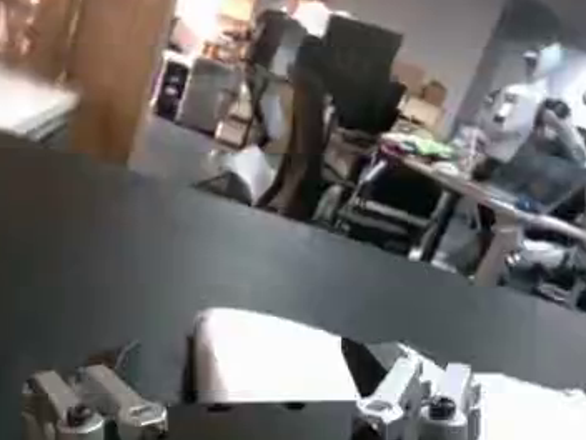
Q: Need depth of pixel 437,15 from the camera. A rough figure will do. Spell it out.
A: twenty feet
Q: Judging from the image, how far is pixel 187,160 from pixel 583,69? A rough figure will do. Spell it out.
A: fourteen feet
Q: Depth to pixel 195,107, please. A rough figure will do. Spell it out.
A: twenty feet
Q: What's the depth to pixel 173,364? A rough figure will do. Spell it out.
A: one foot
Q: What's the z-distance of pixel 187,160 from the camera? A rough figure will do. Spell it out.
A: fifteen feet
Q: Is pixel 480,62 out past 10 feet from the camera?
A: yes
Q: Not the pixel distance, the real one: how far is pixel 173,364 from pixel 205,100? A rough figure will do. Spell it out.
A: nineteen feet
